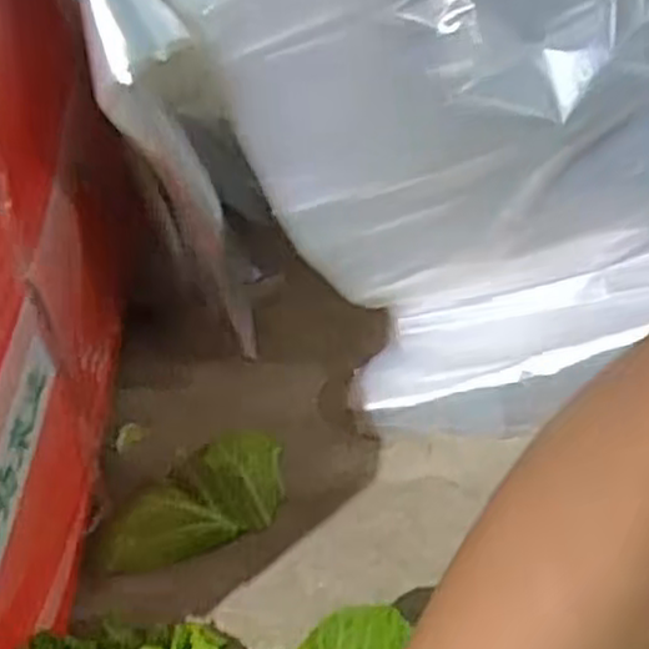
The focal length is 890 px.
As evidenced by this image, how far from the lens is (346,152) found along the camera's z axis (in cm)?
49.9

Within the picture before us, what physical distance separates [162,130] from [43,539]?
0.836 feet

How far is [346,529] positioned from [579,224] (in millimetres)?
242

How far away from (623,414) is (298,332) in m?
0.435

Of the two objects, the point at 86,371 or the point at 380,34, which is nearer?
the point at 380,34

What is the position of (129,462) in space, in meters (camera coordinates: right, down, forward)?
(-0.134, 0.095, 0.616)

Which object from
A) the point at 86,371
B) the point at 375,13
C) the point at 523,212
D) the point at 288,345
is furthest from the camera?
the point at 288,345

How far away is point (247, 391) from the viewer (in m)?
0.658

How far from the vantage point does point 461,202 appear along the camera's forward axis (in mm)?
517

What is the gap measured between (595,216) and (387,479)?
21.8 cm

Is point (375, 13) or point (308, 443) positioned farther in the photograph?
point (308, 443)

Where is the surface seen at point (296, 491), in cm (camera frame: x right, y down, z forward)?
(-1.9, 11.3, 60.6)

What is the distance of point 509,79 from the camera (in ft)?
1.540

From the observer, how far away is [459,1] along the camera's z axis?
0.458 m

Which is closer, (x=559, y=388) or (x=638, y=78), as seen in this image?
(x=638, y=78)

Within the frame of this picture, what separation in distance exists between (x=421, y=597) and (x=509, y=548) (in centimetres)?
28.5

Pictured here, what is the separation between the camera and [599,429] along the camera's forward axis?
0.273 meters

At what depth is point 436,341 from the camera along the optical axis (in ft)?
2.062

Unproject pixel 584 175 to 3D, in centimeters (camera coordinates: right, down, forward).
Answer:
(14.8, -8.5, 50.4)

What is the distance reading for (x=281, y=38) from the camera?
468 mm

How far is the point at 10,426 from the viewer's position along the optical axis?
47.2 centimetres

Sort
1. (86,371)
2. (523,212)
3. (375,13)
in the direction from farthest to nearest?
(86,371) → (523,212) → (375,13)

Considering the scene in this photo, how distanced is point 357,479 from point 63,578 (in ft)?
0.647
